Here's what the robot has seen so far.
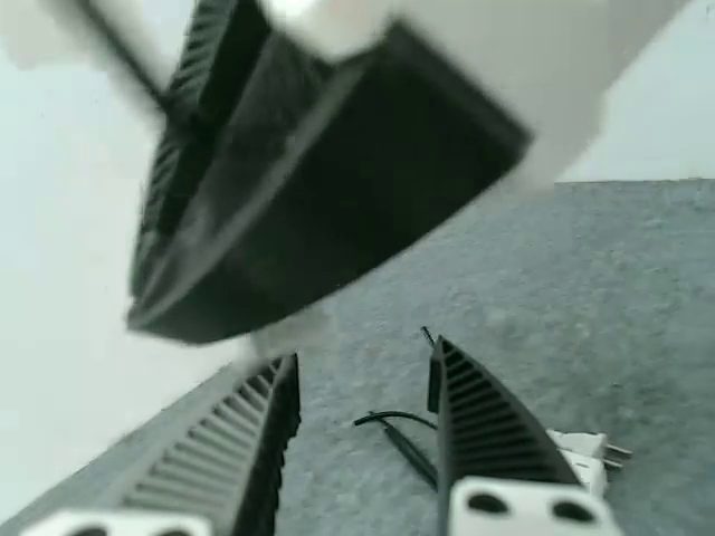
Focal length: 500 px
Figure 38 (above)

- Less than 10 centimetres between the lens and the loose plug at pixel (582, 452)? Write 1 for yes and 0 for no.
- 0
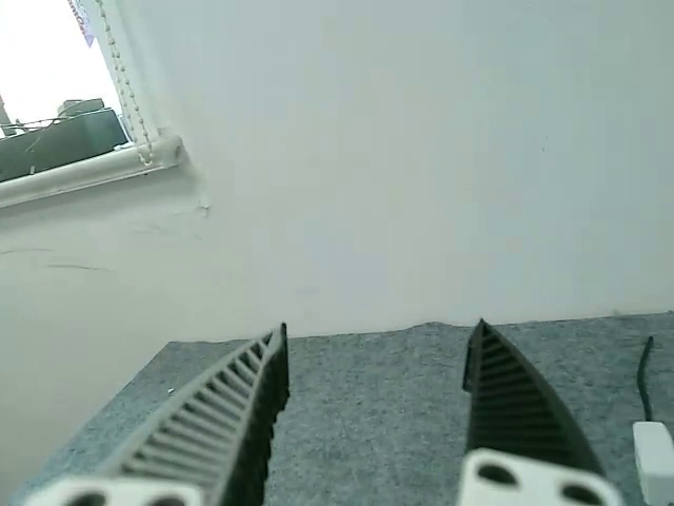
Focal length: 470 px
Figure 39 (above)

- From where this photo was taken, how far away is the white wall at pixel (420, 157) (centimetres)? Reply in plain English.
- Estimated at 47.4 centimetres.
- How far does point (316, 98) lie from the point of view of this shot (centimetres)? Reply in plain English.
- Approximately 48.3 centimetres.
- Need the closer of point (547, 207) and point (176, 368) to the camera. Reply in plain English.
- Should be point (547, 207).
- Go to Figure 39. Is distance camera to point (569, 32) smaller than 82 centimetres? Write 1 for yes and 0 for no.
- 1
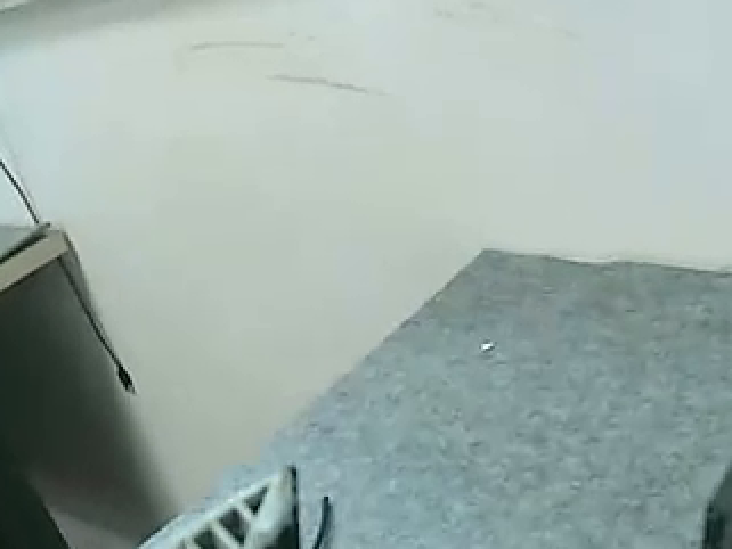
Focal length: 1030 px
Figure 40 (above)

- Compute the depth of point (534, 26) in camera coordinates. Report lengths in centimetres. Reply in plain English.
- 59.3 centimetres from the camera.
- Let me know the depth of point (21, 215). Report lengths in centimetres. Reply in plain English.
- 112.7 centimetres from the camera.
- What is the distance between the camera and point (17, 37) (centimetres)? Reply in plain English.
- About 97.0 centimetres from the camera.
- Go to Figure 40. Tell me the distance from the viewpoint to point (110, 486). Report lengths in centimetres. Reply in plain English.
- The camera is 136.9 centimetres from point (110, 486).
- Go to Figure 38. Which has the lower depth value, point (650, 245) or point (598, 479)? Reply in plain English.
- Point (598, 479) is closer.
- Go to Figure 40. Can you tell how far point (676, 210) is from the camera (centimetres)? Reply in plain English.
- It's about 58.7 centimetres away.
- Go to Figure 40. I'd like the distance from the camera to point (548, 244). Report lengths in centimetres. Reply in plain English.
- The camera is 66.4 centimetres from point (548, 244).
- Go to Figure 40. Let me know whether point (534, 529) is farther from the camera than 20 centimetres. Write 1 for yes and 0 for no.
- 1
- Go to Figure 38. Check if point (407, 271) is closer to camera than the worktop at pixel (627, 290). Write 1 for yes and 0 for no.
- 0
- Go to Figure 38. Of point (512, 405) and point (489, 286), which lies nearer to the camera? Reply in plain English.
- Point (512, 405) is closer to the camera.
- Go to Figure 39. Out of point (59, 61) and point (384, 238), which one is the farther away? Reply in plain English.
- It would be point (59, 61).
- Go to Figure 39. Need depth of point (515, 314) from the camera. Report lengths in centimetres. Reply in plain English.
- Around 50.5 centimetres.
